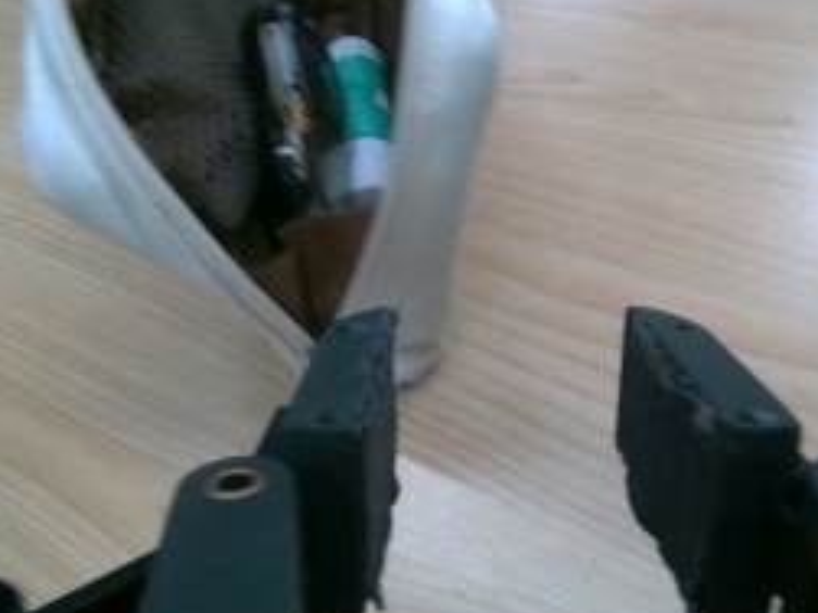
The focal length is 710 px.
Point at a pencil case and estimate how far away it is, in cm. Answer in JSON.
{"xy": [105, 171], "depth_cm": 13.6}
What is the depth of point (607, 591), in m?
0.160
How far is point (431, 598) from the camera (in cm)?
16.4
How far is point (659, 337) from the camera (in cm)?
8.7
